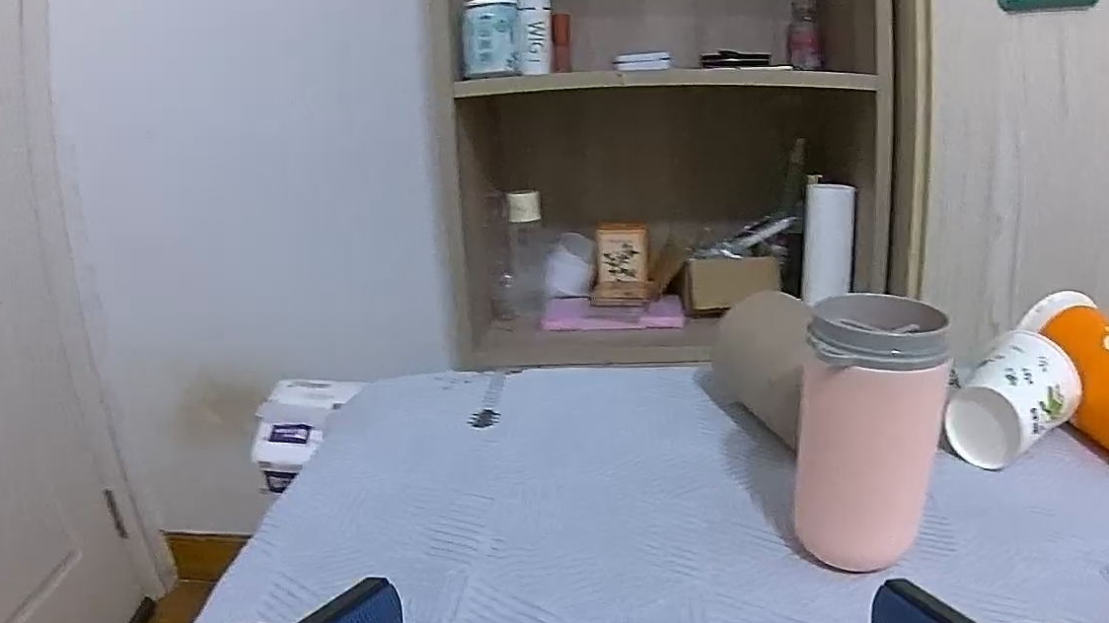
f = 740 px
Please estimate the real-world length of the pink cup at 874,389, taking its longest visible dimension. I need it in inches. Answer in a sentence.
That's around 4.9 in.
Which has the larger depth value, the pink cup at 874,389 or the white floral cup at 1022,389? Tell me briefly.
the white floral cup
